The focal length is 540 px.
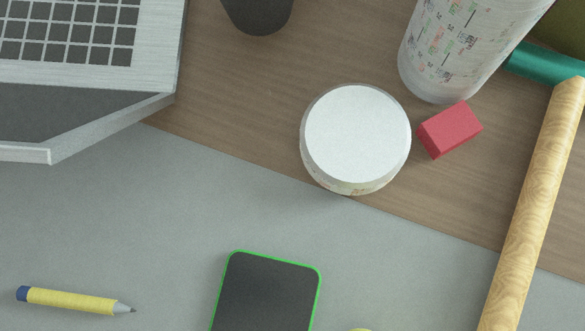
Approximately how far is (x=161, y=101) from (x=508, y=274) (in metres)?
0.286

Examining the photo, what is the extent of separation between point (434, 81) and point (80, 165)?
0.292 m

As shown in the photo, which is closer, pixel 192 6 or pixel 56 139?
pixel 56 139

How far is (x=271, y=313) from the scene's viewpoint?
1.319ft

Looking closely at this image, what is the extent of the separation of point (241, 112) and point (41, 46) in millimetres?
177

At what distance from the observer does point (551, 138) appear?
0.413m

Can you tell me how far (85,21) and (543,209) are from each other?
1.305ft

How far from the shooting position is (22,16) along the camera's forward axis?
0.458 metres

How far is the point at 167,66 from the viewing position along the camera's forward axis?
1.461ft

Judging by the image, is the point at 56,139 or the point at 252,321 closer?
the point at 56,139

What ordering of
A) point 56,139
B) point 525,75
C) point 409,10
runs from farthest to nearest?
1. point 409,10
2. point 525,75
3. point 56,139

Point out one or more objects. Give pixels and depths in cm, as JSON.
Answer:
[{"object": "marker", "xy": [71, 301], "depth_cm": 40.3}, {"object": "can", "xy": [354, 138], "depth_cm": 40.4}, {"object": "block", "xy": [448, 129], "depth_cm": 41.5}]

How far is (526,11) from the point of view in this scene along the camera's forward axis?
0.986ft

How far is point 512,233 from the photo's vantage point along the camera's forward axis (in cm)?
40.2

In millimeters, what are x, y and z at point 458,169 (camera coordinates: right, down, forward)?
(134, 4, 433)

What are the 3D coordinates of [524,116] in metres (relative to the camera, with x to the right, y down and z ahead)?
(0.191, -0.040, 0.442)

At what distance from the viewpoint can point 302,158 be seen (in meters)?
0.426

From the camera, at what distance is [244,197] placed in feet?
1.416
